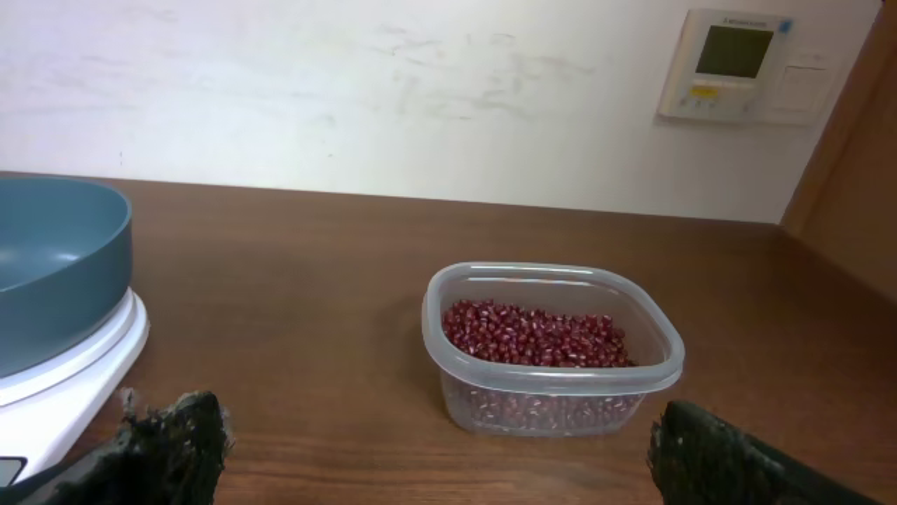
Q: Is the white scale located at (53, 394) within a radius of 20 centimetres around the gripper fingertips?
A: no
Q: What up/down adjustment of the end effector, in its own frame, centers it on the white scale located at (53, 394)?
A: down by 11.4 centimetres
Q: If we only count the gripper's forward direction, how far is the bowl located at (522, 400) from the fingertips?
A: about 13.4 centimetres
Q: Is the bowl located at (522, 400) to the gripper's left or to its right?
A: right
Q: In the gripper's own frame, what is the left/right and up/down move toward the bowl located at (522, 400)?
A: right by 4.4 centimetres; down by 11.8 centimetres
